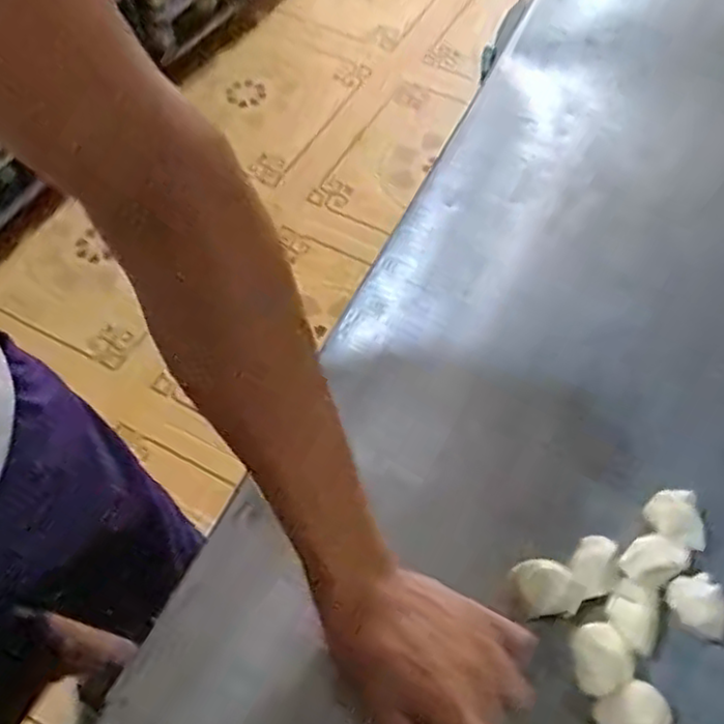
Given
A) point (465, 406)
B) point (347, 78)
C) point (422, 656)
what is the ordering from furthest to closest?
1. point (347, 78)
2. point (465, 406)
3. point (422, 656)

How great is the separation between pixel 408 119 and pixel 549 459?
1495mm

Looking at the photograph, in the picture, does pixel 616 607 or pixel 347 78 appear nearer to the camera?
pixel 616 607

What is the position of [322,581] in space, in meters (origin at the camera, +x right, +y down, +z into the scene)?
(-0.023, 0.131, 0.427)

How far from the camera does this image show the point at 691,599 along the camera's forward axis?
441mm

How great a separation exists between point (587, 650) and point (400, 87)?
1737 millimetres

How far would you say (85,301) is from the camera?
163.6cm

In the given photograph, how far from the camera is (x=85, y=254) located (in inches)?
66.55

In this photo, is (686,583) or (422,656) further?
(686,583)

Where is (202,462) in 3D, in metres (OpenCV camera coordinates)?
(-0.306, 0.196, 1.422)

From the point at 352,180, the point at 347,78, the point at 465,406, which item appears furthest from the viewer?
the point at 347,78

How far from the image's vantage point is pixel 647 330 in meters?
0.560

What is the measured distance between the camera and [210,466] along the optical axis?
55.95 inches

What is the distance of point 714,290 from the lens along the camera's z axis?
22.22 inches

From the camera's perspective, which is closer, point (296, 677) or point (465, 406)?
point (296, 677)

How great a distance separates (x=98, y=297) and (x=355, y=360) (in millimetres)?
1223

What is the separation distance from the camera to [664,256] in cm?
59.6

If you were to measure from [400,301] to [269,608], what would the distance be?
262 mm

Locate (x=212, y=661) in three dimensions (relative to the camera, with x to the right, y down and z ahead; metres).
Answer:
(-0.097, 0.198, 0.476)

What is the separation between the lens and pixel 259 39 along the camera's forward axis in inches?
83.19

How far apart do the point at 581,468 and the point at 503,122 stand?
367mm

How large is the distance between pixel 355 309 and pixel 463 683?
0.305m

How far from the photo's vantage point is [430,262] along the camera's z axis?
24.48 inches
